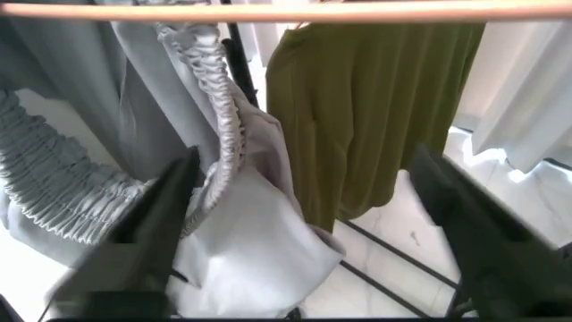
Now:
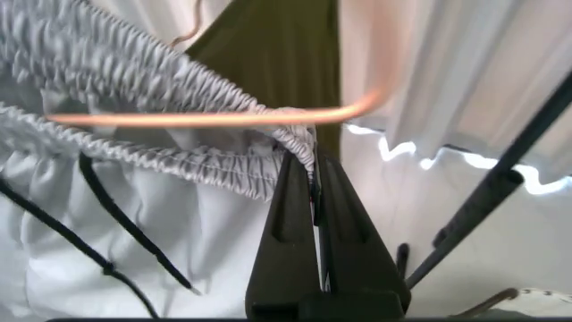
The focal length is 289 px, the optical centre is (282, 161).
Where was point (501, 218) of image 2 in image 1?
out of view
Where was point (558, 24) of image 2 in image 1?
out of view
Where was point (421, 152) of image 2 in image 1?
[513, 162]
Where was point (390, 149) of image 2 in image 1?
[474, 153]
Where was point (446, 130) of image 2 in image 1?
[554, 143]
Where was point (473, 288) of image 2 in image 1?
out of view
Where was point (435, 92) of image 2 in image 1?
[552, 97]
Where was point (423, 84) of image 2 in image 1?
[537, 86]
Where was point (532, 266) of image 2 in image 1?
out of view
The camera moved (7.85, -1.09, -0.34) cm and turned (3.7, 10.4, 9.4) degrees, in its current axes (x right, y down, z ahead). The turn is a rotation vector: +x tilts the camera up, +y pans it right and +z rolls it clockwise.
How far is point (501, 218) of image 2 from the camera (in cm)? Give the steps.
Match in image 1: out of view, so can't triangulate
Depth: about 111.9 cm
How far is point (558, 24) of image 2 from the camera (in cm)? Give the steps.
Match in image 1: out of view, so can't triangulate
Depth: about 79.2 cm
